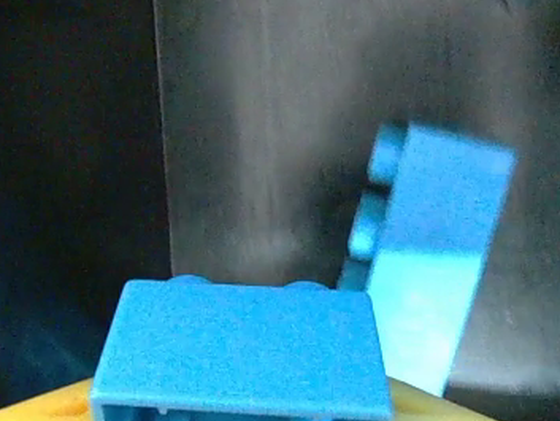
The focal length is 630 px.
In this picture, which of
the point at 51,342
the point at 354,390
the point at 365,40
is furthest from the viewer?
the point at 365,40

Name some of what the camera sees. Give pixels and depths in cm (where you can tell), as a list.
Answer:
- tilted blue brick (432,248): 11.8 cm
- held blue brick (241,413)

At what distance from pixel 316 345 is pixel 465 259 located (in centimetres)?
5.2

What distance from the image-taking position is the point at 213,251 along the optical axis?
6.35 inches

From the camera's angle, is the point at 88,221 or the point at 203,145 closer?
the point at 88,221

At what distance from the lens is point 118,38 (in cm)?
13.2

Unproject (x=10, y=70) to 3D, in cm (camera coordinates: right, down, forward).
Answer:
(-4.3, -2.2, 9.6)

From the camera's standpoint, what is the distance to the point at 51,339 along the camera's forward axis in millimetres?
110

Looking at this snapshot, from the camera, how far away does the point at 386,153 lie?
4.70 inches

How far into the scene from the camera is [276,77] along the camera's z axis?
0.485ft

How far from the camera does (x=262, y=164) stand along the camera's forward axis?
15.3cm

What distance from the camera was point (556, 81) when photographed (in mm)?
137

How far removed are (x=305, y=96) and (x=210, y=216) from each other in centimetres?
3.9

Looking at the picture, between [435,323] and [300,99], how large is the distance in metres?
0.060

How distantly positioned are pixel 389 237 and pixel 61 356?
0.213 feet

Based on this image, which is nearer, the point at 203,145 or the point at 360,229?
the point at 360,229

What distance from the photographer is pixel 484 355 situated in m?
0.154

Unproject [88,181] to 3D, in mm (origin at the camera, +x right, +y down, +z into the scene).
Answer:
(-38, -6, 121)
